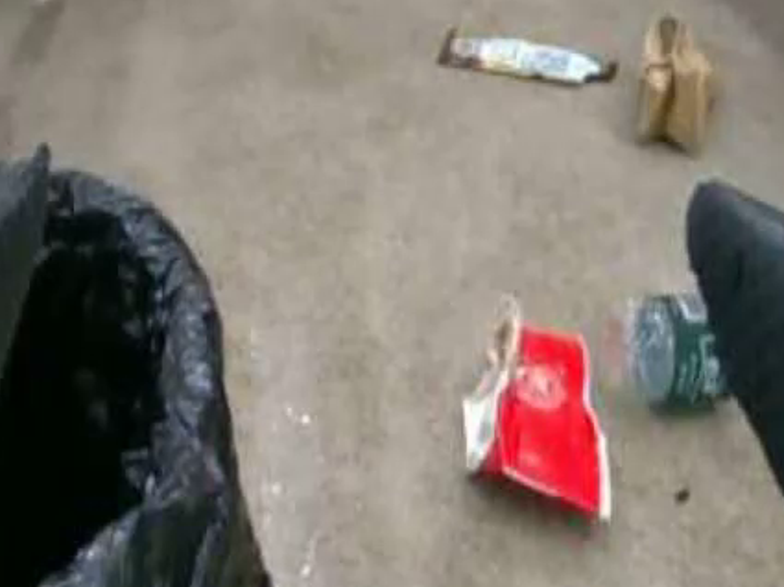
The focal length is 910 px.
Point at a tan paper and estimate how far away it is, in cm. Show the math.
Pixel: (674, 65)
Opposite edges: (641, 81), (713, 87)
Size in the image = √((713 − 641)² + (87 − 81)²) = 72 px
Physical size ≈ 7.9 cm
Depth = focal length × physical size ÷ size in the image = 910 × 7.9 ÷ 72 = 99.8 cm
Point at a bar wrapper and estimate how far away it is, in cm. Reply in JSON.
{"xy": [532, 421], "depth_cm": 62.9}
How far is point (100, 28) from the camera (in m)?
1.28
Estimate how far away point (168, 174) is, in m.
0.98
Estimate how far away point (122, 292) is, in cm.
35.4
